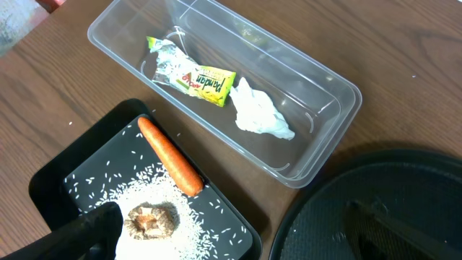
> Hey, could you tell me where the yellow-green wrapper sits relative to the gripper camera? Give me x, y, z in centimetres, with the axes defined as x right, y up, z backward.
(-6.2, 8.7, -35.3)
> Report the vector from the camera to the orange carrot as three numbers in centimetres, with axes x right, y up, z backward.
(-8.5, -3.6, -32.2)
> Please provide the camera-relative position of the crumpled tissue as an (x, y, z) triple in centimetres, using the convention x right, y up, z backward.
(4.1, 1.6, -31.7)
